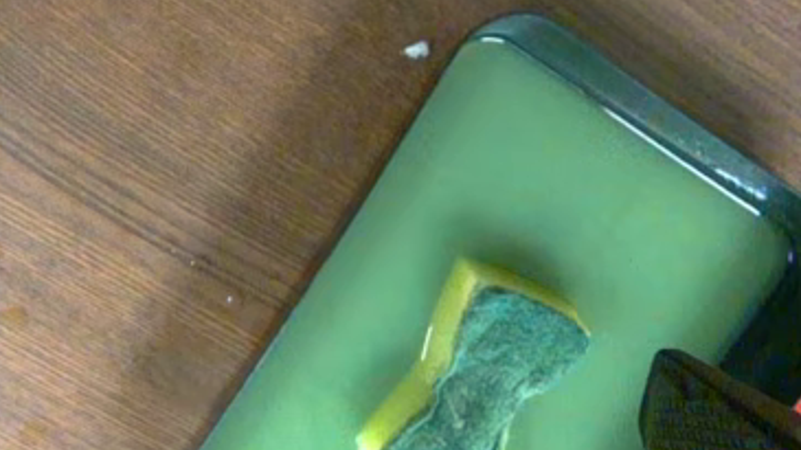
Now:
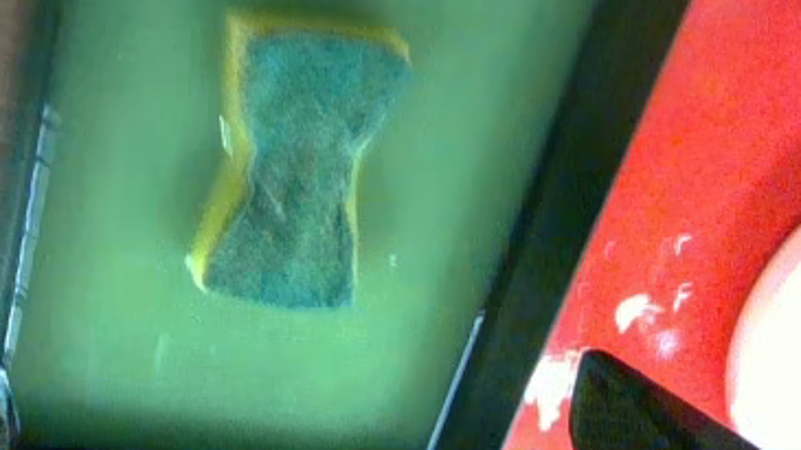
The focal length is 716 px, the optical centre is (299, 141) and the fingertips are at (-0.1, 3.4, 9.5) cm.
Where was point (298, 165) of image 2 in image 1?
[485, 396]
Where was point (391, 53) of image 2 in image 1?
[579, 334]
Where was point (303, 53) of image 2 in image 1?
[518, 313]
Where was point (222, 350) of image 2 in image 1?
out of view
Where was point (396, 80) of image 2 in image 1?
[578, 355]
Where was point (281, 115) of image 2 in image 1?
[485, 353]
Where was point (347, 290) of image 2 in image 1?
out of view
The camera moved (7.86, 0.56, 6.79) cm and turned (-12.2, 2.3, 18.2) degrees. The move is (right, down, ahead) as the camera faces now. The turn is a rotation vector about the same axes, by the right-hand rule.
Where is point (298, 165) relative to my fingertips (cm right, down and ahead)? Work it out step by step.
In image 1: (485, 396)
Lens distortion: small
Corrected for the turn = (485, 396) rotated by (12.2, -2.3, -18.2) degrees = (491, 173)
Parallax in x = 491 - 298 = 193 px
Pixels from centre = 491 - 299 = 192 px
Depth = (focal length * move right - pixels from centre * move ahead) / parallax = (716 * 7.86 - 192 * 6.79) / 193 = (5627.76 - 1303.68) / 193 = 4324.08 / 193 = 22.4 cm
Right of the camera = (x - centre x) * depth / focal length = (298 - 299) * 22.4 / 716 = 0.0 cm
Down from the camera = (y - centre y) * depth / focal length = (165 - 141) * 22.4 / 716 = 0.8 cm
Offset = (right, down, depth) - fingertips = (0.0, 0.8, 22.4) - (-0.1, 3.4, 9.5) = (0.1, -2.6, 12.9) cm
Is that point where the fingertips would close? no
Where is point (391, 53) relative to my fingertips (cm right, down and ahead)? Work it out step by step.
In image 1: (579, 334)
Lens distortion: small
Corrected for the turn = (579, 334) rotated by (12.2, -2.3, -18.2) degrees = (562, 90)
Parallax in x = 562 - 391 = 171 px
Pixels from centre = 562 - 299 = 263 px
Depth = (focal length * move right - pixels from centre * move ahead) / parallax = (716 * 7.86 - 263 * 6.79) / 171 = (5627.76 - 1785.77) / 171 = 3841.99 / 171 = 22.5 cm
Right of the camera = (x - centre x) * depth / focal length = (391 - 299) * 22.5 / 716 = 2.9 cm
Down from the camera = (y - centre y) * depth / focal length = (53 - 141) * 22.5 / 716 = -2.8 cm
Offset = (right, down, depth) - fingertips = (2.9, -2.8, 22.5) - (-0.1, 3.4, 9.5) = (3.0, -6.2, 13.0) cm
Is that point where the fingertips would close? no
